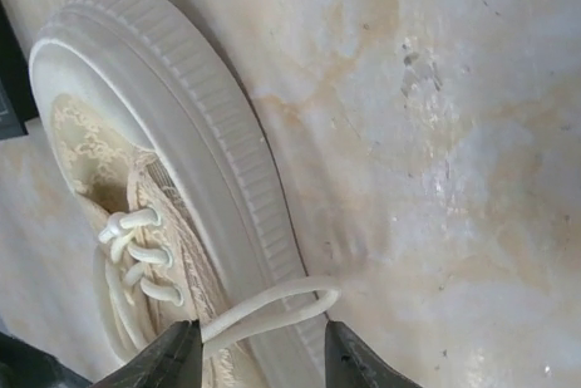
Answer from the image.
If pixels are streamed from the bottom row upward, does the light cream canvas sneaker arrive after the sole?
no
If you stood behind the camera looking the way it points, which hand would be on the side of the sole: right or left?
left
